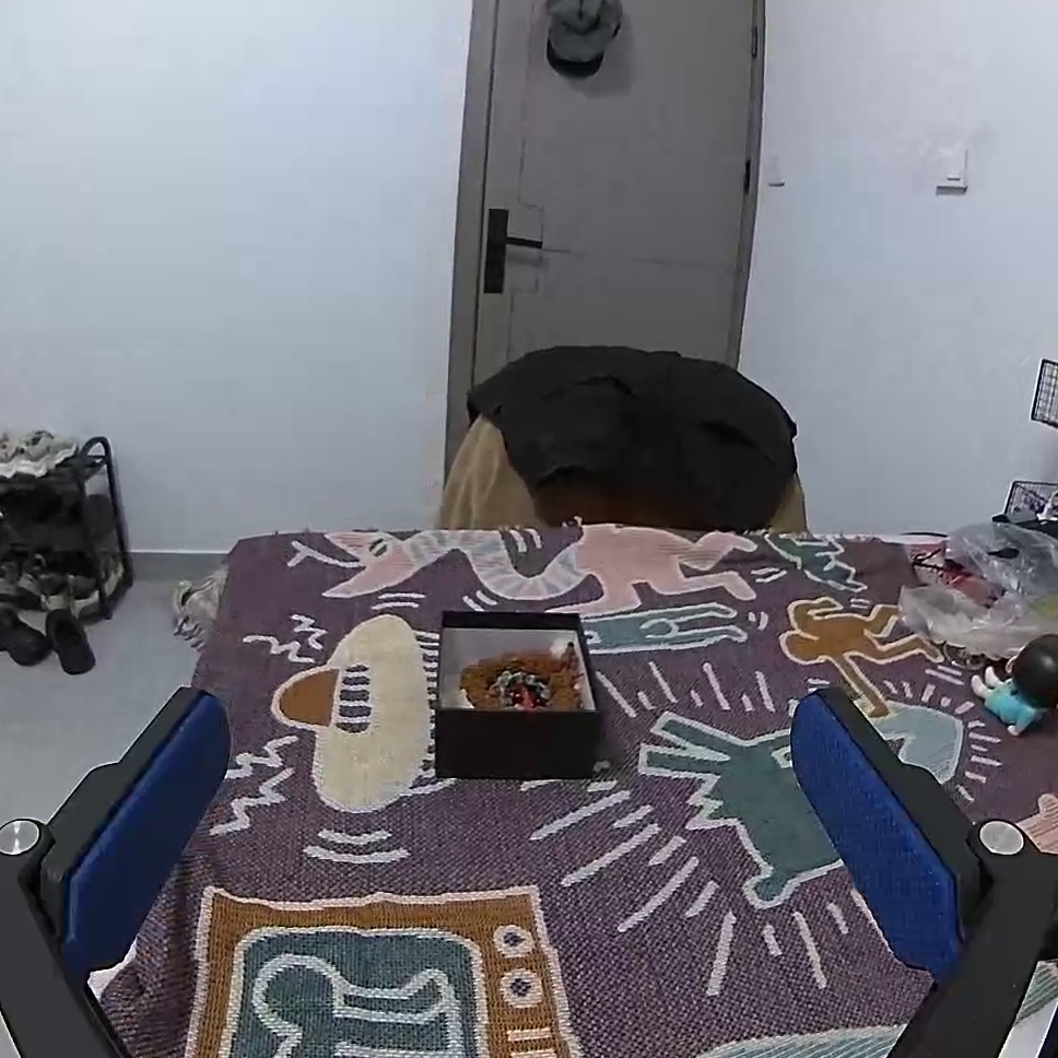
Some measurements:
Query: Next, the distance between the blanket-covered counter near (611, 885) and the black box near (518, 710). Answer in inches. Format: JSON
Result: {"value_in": 4.7}
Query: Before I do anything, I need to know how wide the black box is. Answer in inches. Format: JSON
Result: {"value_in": 4.5}
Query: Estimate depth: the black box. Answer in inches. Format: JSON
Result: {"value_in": 15.4}
